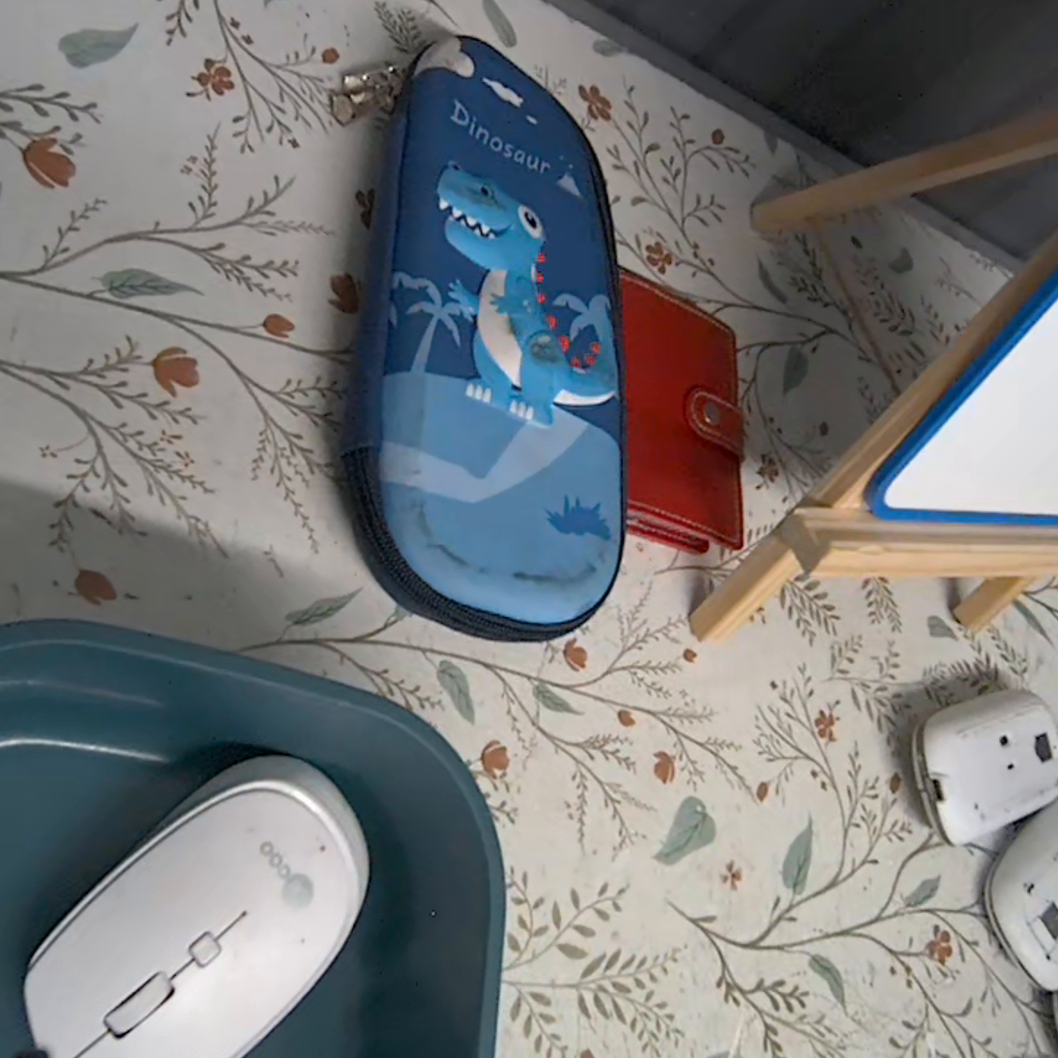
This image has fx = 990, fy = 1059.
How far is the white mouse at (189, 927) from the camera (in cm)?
25.2
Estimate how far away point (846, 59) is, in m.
0.541
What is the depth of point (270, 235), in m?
0.358
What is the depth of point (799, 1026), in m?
0.388
